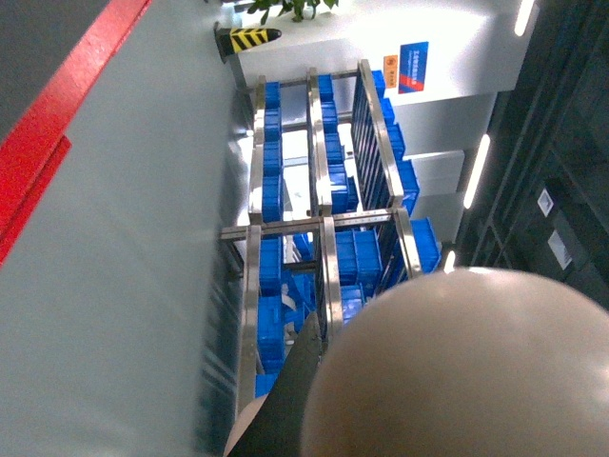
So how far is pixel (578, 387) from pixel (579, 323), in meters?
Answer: 0.013 m
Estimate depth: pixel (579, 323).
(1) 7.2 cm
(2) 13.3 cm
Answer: 1
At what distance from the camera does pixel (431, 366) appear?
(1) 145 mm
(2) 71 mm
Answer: 2
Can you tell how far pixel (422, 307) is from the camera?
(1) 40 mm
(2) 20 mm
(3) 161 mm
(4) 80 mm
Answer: 4
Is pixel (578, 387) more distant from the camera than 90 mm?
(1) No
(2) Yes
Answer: 1
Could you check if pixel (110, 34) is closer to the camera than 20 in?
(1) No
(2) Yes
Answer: 2
